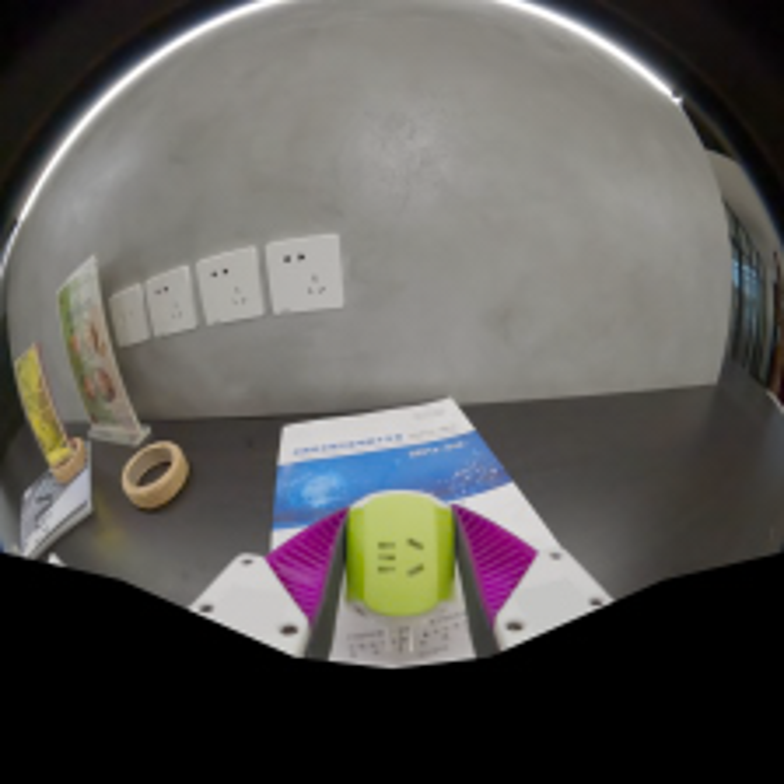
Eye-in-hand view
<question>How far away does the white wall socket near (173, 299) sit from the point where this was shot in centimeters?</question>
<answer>32.0 centimeters.</answer>
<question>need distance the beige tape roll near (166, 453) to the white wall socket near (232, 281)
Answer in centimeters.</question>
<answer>23.7 centimeters.</answer>
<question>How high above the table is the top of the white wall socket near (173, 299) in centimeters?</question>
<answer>22.4 centimeters.</answer>
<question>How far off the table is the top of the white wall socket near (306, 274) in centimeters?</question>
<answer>22.1 centimeters.</answer>
